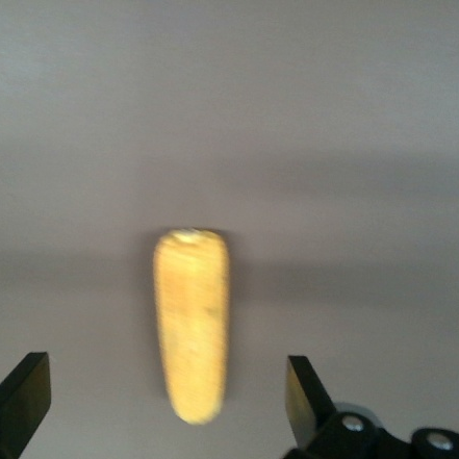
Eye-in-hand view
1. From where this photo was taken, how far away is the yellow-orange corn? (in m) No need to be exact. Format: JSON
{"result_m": 0.27}
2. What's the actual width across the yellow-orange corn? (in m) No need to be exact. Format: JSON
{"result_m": 0.05}
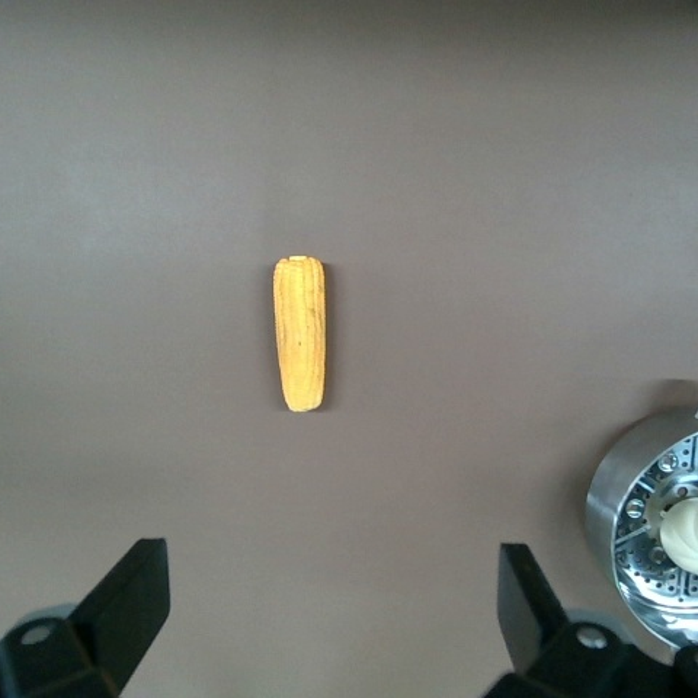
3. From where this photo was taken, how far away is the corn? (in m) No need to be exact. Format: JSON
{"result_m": 0.55}
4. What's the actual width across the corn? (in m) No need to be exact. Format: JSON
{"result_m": 0.05}
